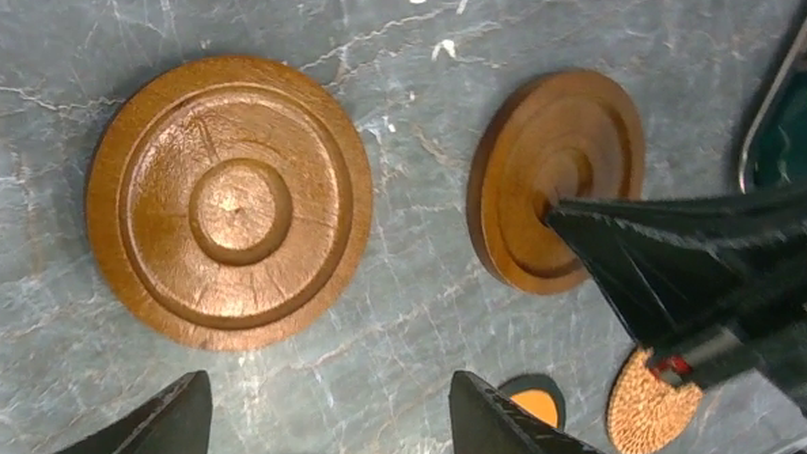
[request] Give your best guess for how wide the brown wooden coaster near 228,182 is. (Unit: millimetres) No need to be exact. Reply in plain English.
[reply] Maybe 108 millimetres.
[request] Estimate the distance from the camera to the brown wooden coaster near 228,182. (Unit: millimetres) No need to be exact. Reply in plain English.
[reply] About 215 millimetres from the camera.
